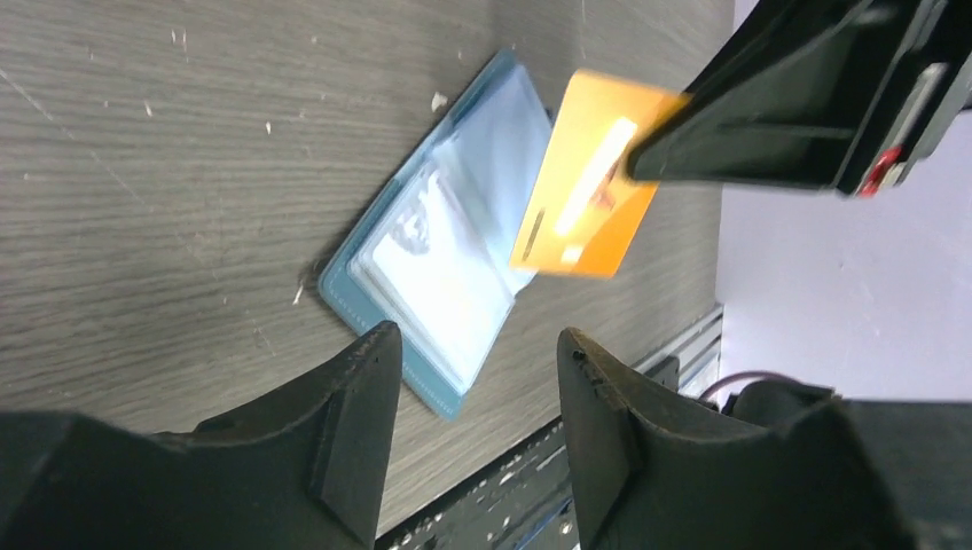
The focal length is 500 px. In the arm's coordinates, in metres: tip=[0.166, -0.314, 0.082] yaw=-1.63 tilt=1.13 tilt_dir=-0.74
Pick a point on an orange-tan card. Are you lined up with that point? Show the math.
Orange-tan card: at (588, 203)
Going straight down, the gripper lands at: (349, 316)
Offset right in the picture ≈ 0.076 m
Offset up in the picture ≈ 0.044 m
Picture right, in the arm's axes = (cos(yaw), sin(yaw)) = (cos(-1.63), sin(-1.63)) = (-0.059, -0.998)
Picture up, in the arm's axes = (-sin(yaw), cos(yaw)) = (0.998, -0.059)
Move = offset right * picture right + offset up * picture up = 0.076 * (-0.059, -0.998) + 0.044 * (0.998, -0.059) = (0.039, -0.078) m
Goal = tip + move = (0.166, -0.314) + (0.039, -0.078) = (0.205, -0.392) m
Distance to move = sqrt(0.039^2 + (-0.078)^2) = 0.087 m
Lined up (within 0.02 m)? 0.087 >= 0.02, so no
